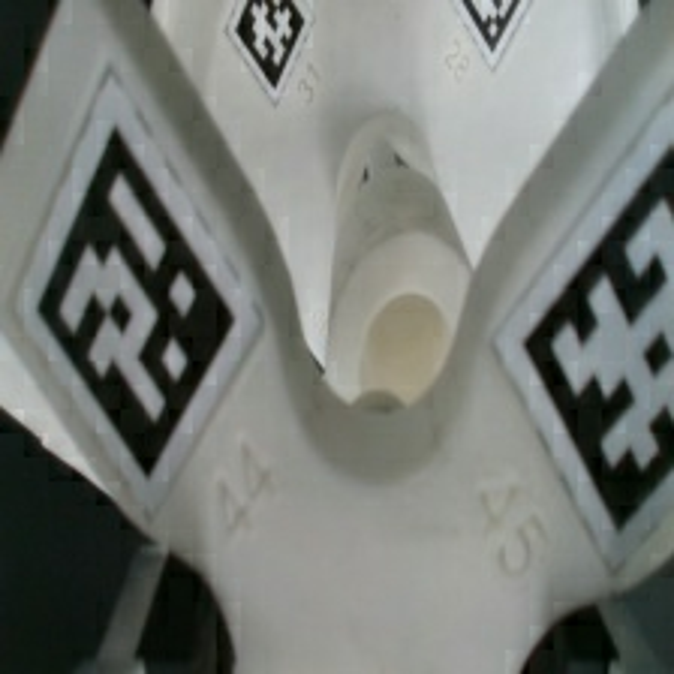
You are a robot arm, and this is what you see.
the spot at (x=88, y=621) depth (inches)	10
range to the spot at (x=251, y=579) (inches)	3
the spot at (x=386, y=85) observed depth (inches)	8
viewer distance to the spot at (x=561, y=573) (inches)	3
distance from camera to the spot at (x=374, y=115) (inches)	8
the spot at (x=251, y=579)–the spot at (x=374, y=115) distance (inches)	6
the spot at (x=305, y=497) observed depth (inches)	3
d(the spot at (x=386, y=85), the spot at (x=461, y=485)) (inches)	6
